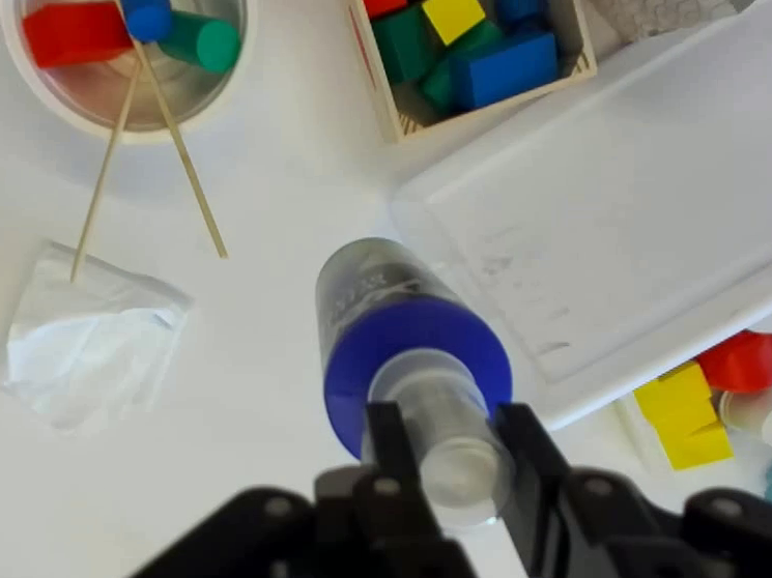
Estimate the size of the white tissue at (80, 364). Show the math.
Physical size: about 13.1 cm
Edge pixels: (56, 426), (119, 268)
Size in pixels = sqrt((119 - 56)^2 + (426 - 268)^2) = 170 px
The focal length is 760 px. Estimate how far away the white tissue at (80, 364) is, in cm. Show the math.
Distance = focal length * physical size / size in pixels = 760 * 13.1 / 170 = 58.6 cm
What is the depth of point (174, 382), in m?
0.579
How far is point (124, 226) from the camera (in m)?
0.545
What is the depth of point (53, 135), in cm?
52.5
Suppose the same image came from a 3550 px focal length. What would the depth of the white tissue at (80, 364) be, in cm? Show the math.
Distance = focal length * physical size / size in pixels = 3550 * 13.1 / 170 = 273.6 cm
